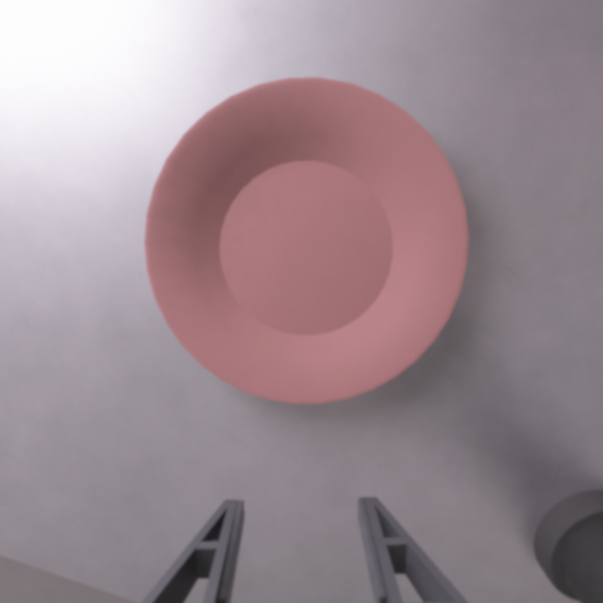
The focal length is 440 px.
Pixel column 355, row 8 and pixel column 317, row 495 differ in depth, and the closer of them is pixel column 355, row 8.
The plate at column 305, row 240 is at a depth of 0.294 meters.
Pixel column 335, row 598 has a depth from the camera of 0.356 meters.
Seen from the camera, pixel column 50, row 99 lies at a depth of 0.280 meters.
